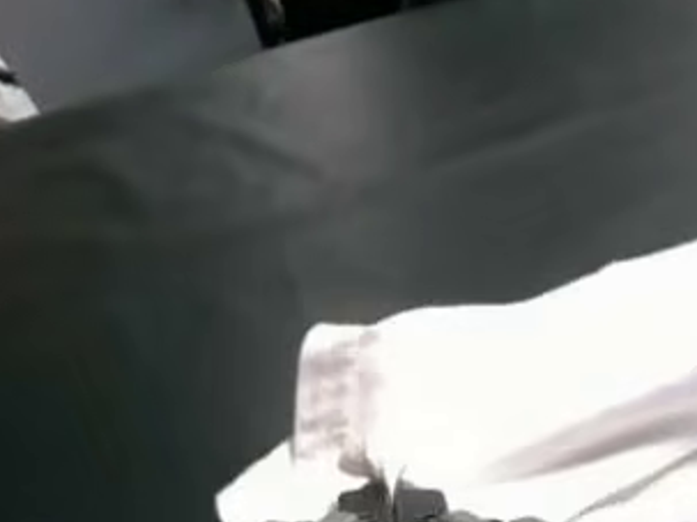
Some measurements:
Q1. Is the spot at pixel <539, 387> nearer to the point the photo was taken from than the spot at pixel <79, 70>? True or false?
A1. true

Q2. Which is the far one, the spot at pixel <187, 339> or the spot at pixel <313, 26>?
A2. the spot at pixel <313, 26>

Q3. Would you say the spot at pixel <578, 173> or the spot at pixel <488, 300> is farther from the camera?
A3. the spot at pixel <578, 173>

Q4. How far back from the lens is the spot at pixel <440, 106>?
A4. 449 mm

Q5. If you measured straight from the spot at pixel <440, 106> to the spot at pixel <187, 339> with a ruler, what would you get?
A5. 210 mm

